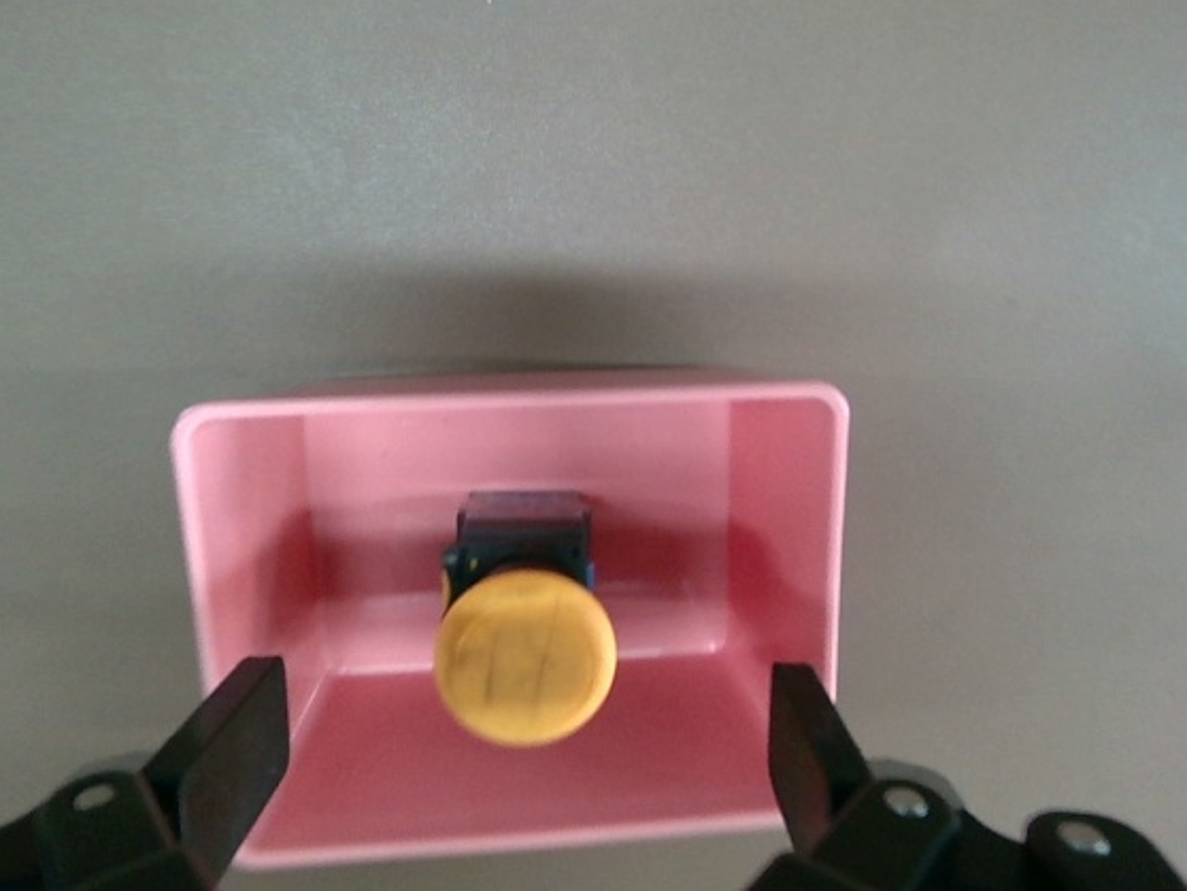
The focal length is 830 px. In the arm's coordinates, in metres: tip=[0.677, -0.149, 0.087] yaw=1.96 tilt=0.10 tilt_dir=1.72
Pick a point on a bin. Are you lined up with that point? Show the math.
Bin: at (781, 511)
Going straight down, the gripper lands at: (534, 667)
Offset right in the picture ~ 0.066 m
Offset up in the picture ~ 0.017 m
Picture right, in the arm's axes = (cos(yaw), sin(yaw)) = (cos(1.96), sin(1.96)) = (-0.379, 0.925)
Picture up, in the arm's axes = (-sin(yaw), cos(yaw)) = (-0.925, -0.379)
Move = offset right * picture right + offset up * picture up = 0.066 * (-0.379, 0.925) + 0.017 * (-0.925, -0.379) = (-0.041, 0.055) m
Target = tip + move = (0.677, -0.149) + (-0.041, 0.055) = (0.636, -0.094) m
Length of the move = sqrt((-0.041)**2 + 0.055**2) = 0.069 m
Lined up (within 0.02 m)? 0.069 >= 0.02, so no
